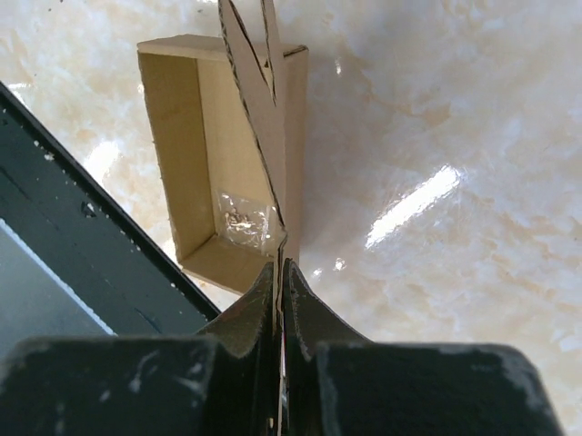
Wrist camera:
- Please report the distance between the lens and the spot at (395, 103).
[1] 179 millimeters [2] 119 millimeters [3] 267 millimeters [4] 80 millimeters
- 3
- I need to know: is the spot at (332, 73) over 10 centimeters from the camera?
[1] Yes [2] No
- 1
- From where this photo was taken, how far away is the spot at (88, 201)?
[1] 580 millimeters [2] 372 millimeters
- 2
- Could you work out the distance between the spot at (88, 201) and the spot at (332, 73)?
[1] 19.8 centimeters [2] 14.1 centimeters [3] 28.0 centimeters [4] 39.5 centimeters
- 3
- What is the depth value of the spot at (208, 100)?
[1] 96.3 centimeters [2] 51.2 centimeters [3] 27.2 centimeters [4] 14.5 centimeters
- 3
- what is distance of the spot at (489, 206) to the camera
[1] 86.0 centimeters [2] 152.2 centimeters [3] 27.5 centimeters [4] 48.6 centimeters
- 3
